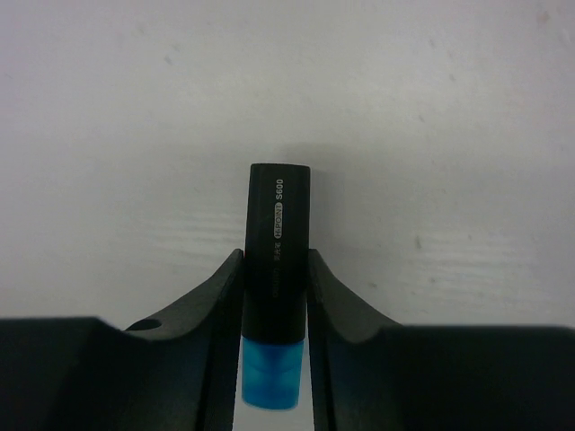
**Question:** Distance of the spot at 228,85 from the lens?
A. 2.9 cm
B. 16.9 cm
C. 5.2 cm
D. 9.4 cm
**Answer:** B

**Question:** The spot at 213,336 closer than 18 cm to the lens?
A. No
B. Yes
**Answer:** B

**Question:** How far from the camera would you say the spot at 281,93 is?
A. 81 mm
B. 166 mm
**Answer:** B

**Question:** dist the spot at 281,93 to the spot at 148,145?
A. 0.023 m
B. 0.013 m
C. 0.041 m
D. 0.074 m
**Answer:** D

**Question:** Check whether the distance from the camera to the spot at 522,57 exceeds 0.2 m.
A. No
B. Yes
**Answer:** A

